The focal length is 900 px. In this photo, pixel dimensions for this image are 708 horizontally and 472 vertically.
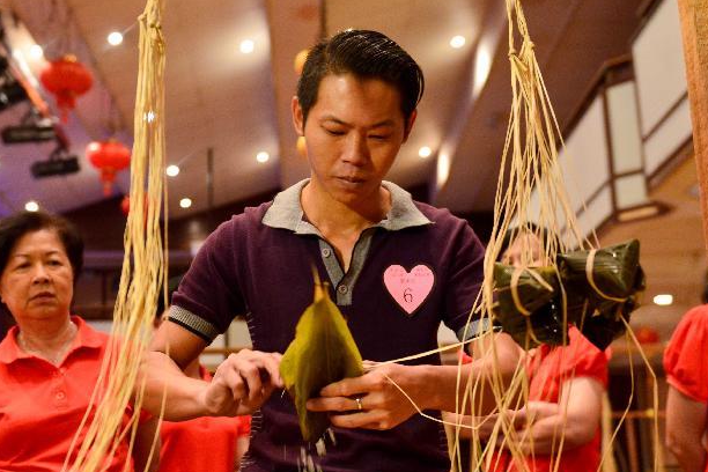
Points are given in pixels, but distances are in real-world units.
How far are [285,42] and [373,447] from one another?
24.3ft

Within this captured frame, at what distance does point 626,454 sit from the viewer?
10171 millimetres

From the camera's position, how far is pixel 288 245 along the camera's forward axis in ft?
4.12

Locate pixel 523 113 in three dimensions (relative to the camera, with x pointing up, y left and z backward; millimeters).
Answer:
(142, -197, -1066)

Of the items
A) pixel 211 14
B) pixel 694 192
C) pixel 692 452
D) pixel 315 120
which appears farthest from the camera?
pixel 211 14

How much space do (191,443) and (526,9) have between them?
5990 millimetres

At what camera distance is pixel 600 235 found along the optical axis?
313 inches

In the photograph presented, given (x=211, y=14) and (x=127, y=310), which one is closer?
(x=127, y=310)

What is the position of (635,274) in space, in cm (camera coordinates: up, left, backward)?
(-4, -26, -86)

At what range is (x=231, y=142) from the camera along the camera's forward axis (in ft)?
36.0

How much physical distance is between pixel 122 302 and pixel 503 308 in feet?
1.24

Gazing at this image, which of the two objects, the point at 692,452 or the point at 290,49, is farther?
the point at 290,49

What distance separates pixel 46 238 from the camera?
2.04 meters

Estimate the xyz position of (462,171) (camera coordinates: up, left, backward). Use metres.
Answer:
(0.78, -1.32, -11.15)

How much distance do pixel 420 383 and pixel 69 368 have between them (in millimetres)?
1111

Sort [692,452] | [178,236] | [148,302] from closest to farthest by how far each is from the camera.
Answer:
[148,302] < [692,452] < [178,236]

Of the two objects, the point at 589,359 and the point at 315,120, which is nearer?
the point at 315,120

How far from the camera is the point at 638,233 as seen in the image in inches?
300

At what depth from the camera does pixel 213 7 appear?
25.6 feet

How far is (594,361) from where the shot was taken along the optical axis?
2165 millimetres

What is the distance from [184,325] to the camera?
1237 millimetres

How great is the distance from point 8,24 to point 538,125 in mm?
6895

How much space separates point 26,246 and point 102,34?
5.89 m
